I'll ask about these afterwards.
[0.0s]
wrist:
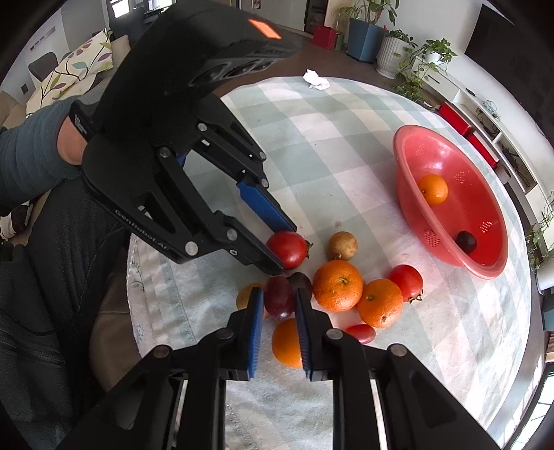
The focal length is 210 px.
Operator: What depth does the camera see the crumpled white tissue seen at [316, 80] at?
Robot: About 28.1 centimeters.
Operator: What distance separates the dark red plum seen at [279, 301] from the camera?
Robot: Its depth is about 11.9 centimeters.
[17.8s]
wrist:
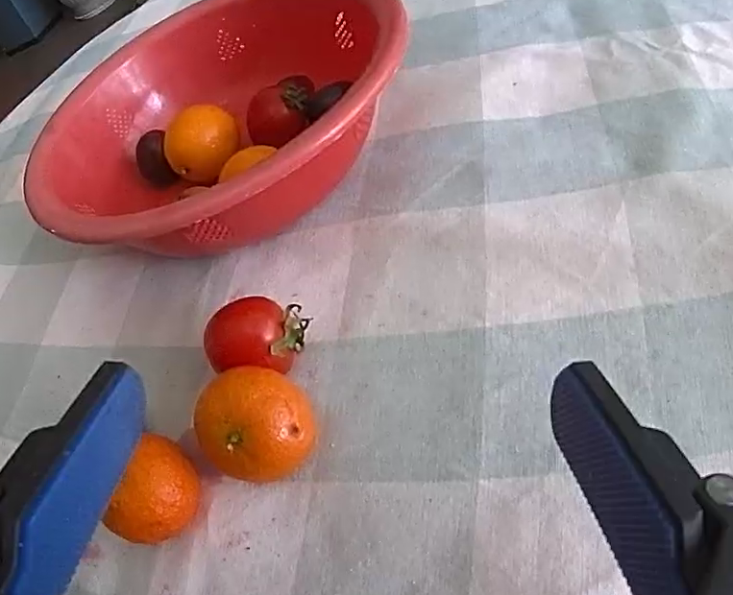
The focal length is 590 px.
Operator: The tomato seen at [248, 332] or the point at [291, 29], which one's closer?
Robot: The tomato seen at [248, 332] is closer.
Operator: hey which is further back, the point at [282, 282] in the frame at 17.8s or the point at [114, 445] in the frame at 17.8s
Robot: the point at [282, 282] in the frame at 17.8s
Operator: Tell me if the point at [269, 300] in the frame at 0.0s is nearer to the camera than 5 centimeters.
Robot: No
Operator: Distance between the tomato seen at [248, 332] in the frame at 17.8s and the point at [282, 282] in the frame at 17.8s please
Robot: roughly 4.6 centimeters
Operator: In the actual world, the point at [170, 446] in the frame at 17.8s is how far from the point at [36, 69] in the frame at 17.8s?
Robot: They're about 232.9 centimeters apart.
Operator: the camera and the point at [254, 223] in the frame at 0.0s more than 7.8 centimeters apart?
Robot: Yes
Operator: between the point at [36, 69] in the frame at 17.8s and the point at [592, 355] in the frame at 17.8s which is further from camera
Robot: Farther: the point at [36, 69] in the frame at 17.8s
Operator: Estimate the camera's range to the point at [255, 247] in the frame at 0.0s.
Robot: Its depth is about 13.4 centimeters.
